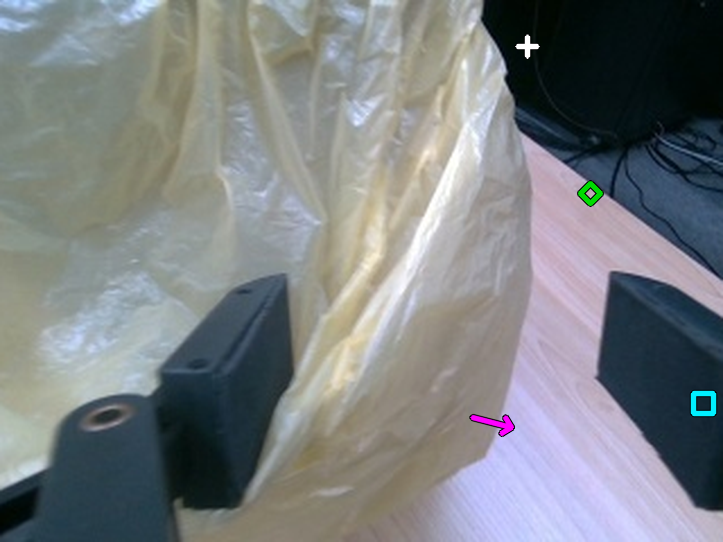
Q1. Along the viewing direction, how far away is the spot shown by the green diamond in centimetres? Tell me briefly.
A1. Estimated at 46.3 cm.

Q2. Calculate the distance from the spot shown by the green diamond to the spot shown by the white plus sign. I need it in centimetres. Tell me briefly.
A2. About 119.8 cm apart.

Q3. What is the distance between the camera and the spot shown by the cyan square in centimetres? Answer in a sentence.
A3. The camera is 6.7 cm from the spot shown by the cyan square.

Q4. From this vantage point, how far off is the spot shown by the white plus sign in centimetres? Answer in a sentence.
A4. It's about 145.5 cm away.

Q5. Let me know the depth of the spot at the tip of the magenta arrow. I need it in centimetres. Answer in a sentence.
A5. It's 30.2 cm away.

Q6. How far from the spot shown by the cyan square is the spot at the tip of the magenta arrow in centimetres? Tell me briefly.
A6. roughly 25.3 cm

